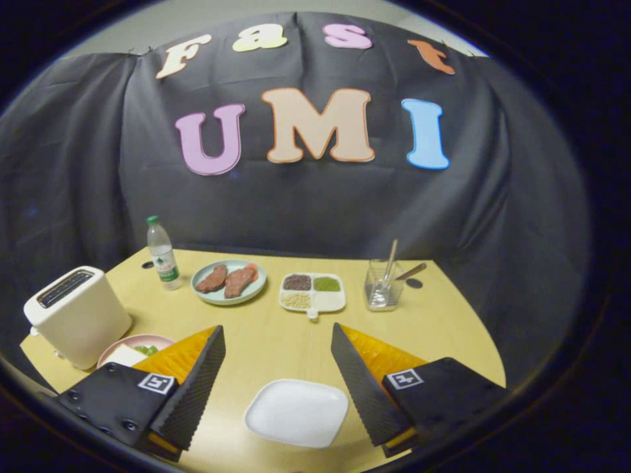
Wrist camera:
Give me the range from the camera to the pale green plate at pixel 199,292. [metres]

0.493 metres

Does the pink plate at pixel 139,341 sit beyond the 0.6 metres mark from the camera?

no

Depth to the wooden table at pixel 275,341, please. [metres]

0.376 metres

Quick one: depth of the spot at 280,92 in metres?

0.541 metres

